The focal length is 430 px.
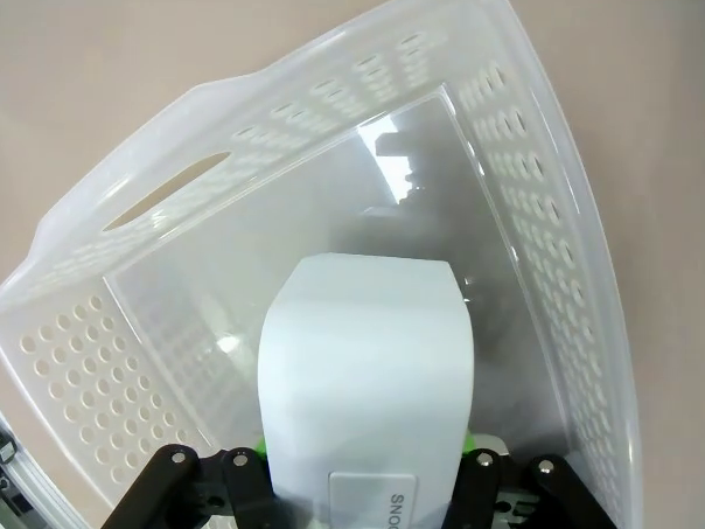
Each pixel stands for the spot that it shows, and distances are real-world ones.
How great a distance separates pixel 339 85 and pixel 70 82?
17.3 cm

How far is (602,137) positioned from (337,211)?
11.0 cm

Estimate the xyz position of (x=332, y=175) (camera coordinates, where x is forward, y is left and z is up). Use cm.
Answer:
(16.7, 0.8, 3.5)

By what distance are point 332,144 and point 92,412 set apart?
15.6 centimetres

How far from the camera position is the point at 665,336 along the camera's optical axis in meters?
0.15

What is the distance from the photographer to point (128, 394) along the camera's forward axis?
0.587 feet

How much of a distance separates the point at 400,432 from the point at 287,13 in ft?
0.52

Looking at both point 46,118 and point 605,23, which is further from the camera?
point 46,118

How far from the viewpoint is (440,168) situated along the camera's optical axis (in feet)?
0.51

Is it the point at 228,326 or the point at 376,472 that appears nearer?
the point at 376,472

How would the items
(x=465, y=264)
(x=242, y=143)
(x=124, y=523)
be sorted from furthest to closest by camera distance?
(x=465, y=264) → (x=242, y=143) → (x=124, y=523)

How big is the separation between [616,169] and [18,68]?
328mm

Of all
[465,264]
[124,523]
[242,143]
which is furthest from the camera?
[465,264]

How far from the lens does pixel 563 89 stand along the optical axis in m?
0.14

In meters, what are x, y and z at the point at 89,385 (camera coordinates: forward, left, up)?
(0.162, 0.119, -0.054)

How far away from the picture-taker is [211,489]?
92mm

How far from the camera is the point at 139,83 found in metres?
0.17

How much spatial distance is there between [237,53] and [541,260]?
5.68 inches

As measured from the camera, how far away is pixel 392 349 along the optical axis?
3.26 inches

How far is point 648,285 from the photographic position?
148mm

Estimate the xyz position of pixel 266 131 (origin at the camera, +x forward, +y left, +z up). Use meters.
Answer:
(0.121, 0.025, 0.040)

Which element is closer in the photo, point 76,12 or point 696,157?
point 696,157

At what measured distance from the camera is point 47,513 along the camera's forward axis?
54.6 cm
